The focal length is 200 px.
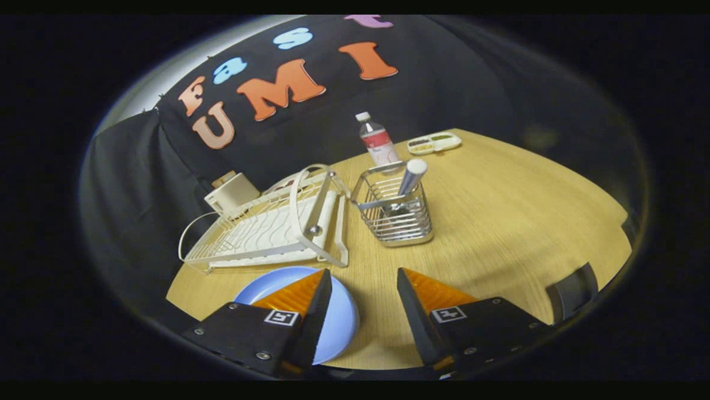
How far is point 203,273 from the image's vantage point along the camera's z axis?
1.269 ft

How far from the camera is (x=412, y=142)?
55.7cm

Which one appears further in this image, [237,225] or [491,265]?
[237,225]

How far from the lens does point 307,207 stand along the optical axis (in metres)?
0.47

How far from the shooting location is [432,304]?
8.6 cm

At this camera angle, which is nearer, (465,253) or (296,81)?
(465,253)

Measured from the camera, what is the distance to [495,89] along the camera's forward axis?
1.657 feet

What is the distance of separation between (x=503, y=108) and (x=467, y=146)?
464 millimetres

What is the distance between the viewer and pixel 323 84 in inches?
22.80

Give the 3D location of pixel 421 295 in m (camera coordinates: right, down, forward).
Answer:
(0.039, 0.064, 0.098)

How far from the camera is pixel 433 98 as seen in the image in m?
0.59

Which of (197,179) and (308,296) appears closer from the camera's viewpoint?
(308,296)

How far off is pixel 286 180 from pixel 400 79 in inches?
24.23

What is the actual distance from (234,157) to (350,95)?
1.959 ft

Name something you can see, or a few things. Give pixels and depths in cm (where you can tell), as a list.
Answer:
- wire basket (395,213)
- bottle (378,141): 40.2 cm
- handle (412,175)
- blue plate (341,320): 18.2 cm
- small tray (434,142): 48.0 cm

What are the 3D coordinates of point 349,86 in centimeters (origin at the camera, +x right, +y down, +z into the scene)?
(-2.2, -46.2, 58.4)

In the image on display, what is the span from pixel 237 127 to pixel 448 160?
32.00 inches

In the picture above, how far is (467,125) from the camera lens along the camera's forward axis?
629 millimetres
